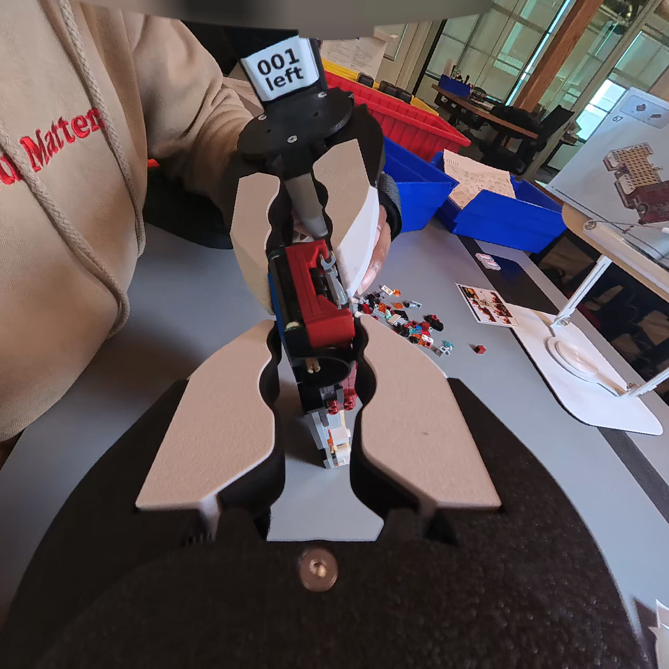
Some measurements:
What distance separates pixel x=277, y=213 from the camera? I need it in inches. That's 7.0 inches.
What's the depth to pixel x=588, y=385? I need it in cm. The depth is 46.4 centimetres.
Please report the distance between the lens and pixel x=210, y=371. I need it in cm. It's 9.4 centimetres away.
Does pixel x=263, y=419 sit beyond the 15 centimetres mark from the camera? Nope
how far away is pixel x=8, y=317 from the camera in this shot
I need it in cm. Roughly 16.0 centimetres.
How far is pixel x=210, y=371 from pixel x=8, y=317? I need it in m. Roughly 0.150 metres in a straight line.
